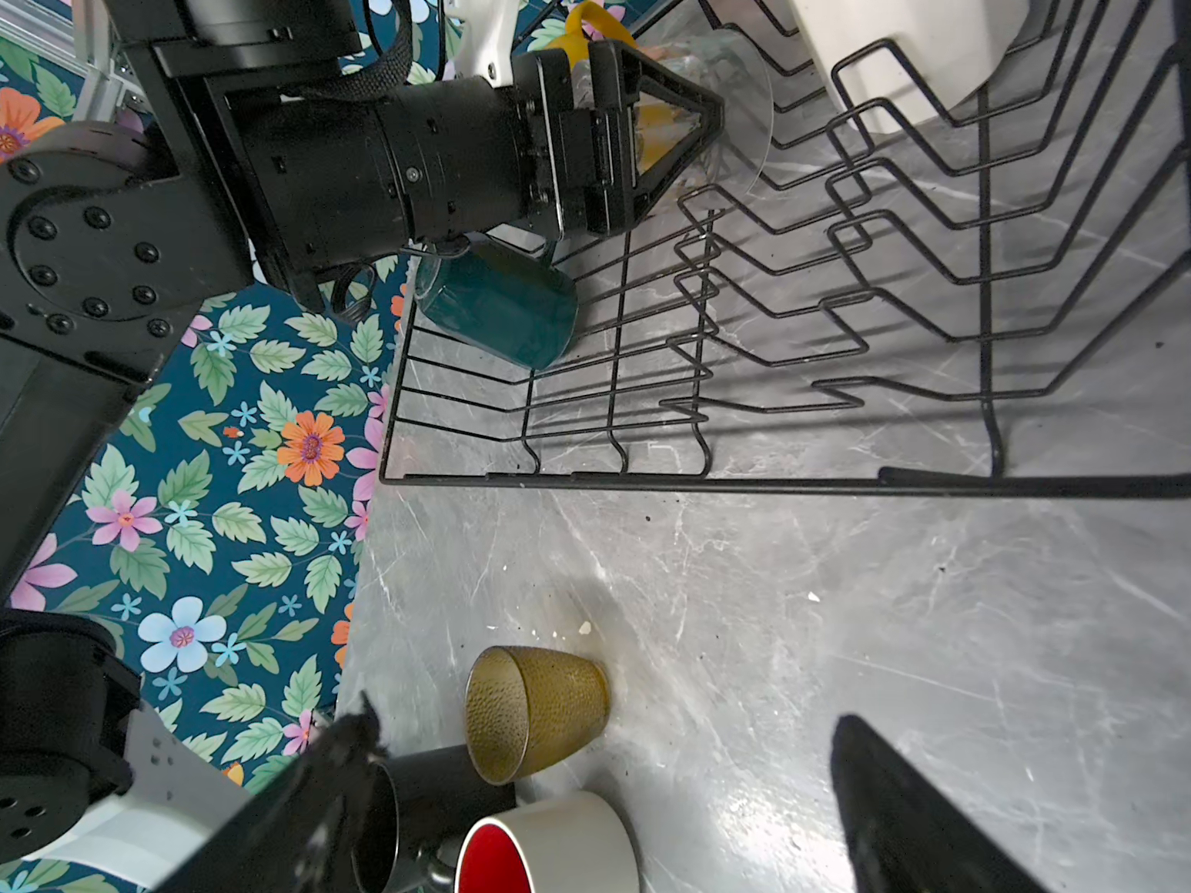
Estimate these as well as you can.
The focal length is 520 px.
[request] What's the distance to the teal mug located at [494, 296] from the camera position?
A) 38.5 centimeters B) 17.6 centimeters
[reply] A)
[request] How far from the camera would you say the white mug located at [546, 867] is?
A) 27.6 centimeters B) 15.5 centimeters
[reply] A)
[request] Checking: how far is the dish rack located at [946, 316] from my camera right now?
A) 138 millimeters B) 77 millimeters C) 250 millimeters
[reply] C)
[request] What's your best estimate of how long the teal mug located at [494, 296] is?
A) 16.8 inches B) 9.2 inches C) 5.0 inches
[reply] C)
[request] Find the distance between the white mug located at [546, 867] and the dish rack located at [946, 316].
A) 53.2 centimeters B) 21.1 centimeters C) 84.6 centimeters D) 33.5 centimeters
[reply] D)
